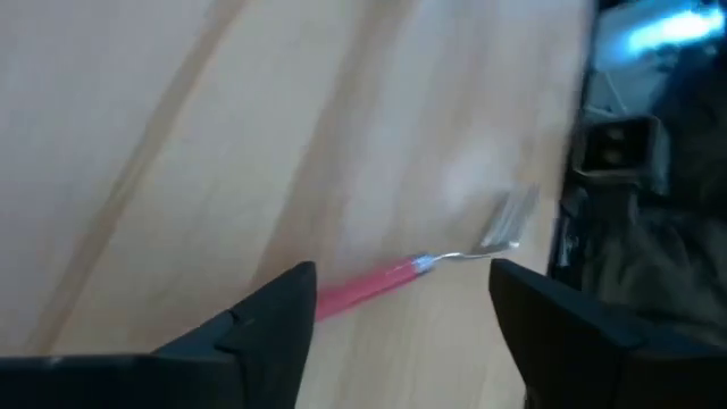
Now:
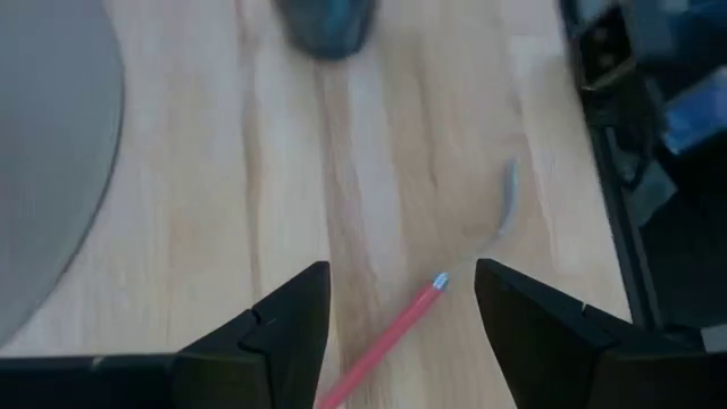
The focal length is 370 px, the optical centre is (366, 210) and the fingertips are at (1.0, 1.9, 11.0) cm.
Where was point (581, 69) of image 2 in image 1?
[581, 154]
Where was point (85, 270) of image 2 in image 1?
out of view
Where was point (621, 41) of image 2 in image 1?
[635, 149]
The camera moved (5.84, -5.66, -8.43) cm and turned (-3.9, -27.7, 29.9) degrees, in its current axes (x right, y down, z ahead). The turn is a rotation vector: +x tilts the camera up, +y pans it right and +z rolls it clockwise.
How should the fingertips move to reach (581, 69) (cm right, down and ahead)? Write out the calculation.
Same point in image 1: (581, 154)
Lens distortion: small
With the camera's turn undone = (581, 154) rotated by (3.9, 27.7, -29.9) degrees = (833, -134)
Parallax in x = 833 − 581 = 252 px
Pixels from centre = 833 − 366 = 467 px
Depth = (focal length × move right − pixels from centre × move ahead) ÷ parallax = (370 × 5.84 − 467 × (-8.43)) ÷ 252 = (2160.8 − (-3936.81)) ÷ 252 = 6097.61 ÷ 252 = 24.2 cm
Right of the camera ≈ 14.2 cm
Down from the camera ≈ -9.3 cm
Offset = (right, down, depth) − fingertips = (14.2, -9.3, 24.2) − (1.0, 1.9, 11.0) = (13.2, -11.2, 13.2) cm
If I closed now, would that point be between the fingertips? no
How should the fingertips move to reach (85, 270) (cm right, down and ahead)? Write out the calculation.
Same point in image 1: out of view, so can't triangulate
Depth by eye ≈ 20.8 cm
Right of the camera ≈ -16.0 cm
Down from the camera ≈ 3.5 cm
Offset = (right, down, depth) − fingertips = (-16.0, 3.5, 20.8) − (1.0, 1.9, 11.0) = (-17.0, 1.6, 9.8) cm
If I closed now, would that point be between the fingertips? no
